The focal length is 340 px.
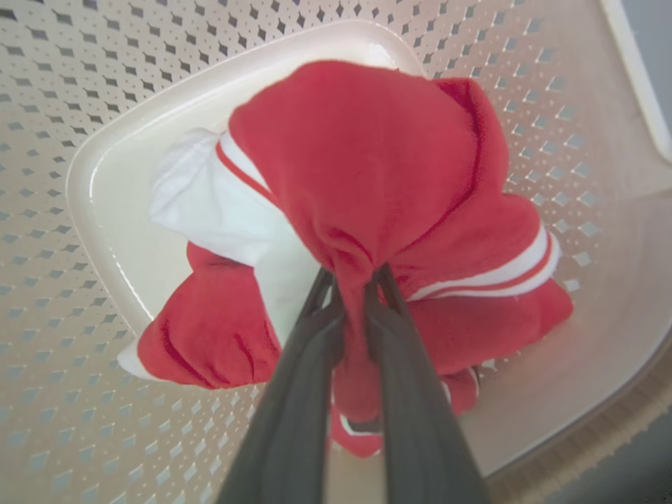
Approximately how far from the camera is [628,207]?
0.131 meters

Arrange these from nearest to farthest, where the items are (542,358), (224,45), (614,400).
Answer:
(614,400) < (542,358) < (224,45)

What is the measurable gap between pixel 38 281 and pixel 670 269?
0.286 metres

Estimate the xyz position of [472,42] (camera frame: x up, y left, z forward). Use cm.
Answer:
(11.4, -7.4, 17.7)

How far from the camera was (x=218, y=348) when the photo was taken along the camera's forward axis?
0.149 meters

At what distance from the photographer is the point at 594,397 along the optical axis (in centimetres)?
12.0

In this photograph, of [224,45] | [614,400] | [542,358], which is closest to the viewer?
[614,400]

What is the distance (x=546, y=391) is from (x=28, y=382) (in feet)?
0.742

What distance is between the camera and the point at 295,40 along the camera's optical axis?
0.201m

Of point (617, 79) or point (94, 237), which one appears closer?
point (617, 79)

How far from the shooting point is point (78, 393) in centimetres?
18.2

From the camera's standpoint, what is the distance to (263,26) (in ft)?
0.613

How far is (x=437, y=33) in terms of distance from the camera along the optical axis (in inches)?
7.56

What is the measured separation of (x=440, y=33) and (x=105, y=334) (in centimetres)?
26.4

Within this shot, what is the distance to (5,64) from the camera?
0.471 ft

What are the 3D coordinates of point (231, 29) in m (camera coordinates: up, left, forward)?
(0.118, 0.055, 0.182)

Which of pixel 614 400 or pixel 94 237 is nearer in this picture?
pixel 614 400

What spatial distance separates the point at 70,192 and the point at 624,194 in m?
0.284

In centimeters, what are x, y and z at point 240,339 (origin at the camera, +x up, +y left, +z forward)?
(-3.7, 4.0, 15.0)

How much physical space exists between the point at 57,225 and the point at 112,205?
37 millimetres

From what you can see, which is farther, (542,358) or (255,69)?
(255,69)

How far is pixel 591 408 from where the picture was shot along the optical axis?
0.118m

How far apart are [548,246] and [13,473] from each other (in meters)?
0.223
